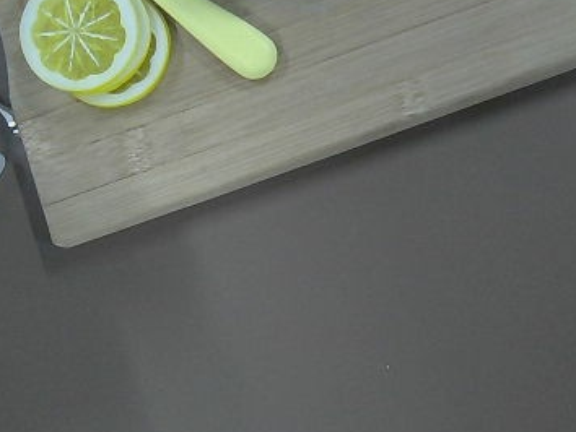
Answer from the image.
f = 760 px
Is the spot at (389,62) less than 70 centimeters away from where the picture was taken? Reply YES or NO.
YES

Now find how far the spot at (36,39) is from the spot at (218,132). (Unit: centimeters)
9.6 centimeters

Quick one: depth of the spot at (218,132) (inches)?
14.3 inches

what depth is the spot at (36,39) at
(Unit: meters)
0.358 meters

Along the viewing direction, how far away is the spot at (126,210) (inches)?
14.2 inches

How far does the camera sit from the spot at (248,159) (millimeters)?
360 millimeters

